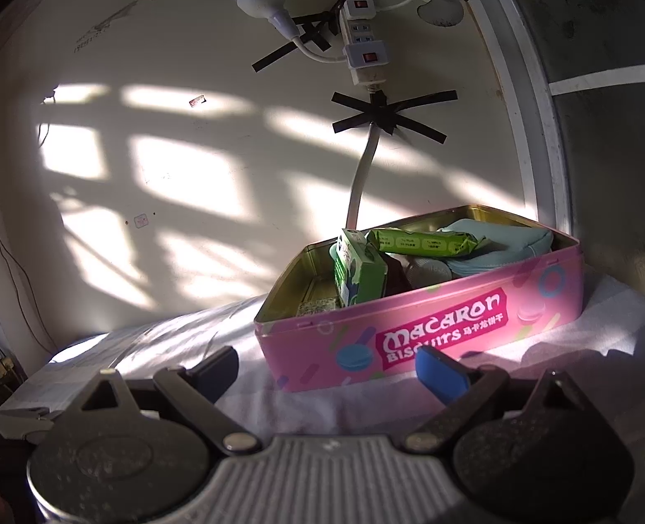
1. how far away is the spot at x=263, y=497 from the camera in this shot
Roughly 3.9 centimetres.
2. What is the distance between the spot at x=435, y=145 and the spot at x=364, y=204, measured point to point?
Roughly 16.8 centimetres.
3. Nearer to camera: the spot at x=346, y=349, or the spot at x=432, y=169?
The spot at x=346, y=349.
